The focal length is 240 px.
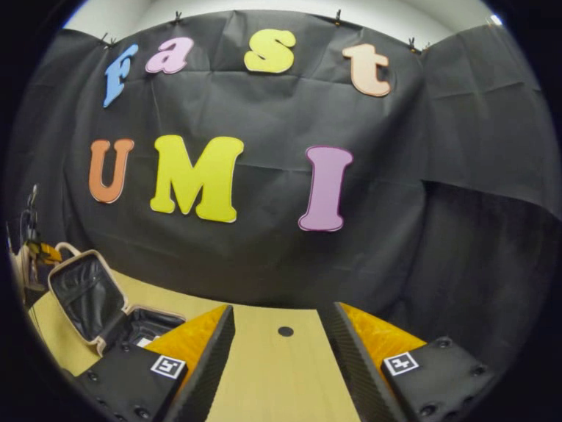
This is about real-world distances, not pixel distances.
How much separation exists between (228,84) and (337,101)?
1.304 ft

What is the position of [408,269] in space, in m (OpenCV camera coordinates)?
(0.538, 0.271, 0.894)

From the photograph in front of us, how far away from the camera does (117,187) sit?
0.819 meters

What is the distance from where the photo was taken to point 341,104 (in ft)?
2.512

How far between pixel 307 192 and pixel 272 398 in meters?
0.708

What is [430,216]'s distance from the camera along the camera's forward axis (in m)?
0.852

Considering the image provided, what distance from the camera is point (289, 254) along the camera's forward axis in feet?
2.801

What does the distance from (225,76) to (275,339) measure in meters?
1.056

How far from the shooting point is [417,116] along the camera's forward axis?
80.9cm

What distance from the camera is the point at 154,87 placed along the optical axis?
0.740 metres

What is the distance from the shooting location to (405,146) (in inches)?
32.47

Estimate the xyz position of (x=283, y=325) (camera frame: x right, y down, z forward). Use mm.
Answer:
(12, 460, 775)

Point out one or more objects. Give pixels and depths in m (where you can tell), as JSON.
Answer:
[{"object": "suitcase", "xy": [145, 321]}, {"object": "lid", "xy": [82, 294]}, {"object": "desk", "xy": [271, 384], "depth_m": 0.479}]

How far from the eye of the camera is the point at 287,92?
756 mm

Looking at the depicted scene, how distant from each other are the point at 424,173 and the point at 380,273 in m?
0.492

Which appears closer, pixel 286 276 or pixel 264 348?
pixel 264 348
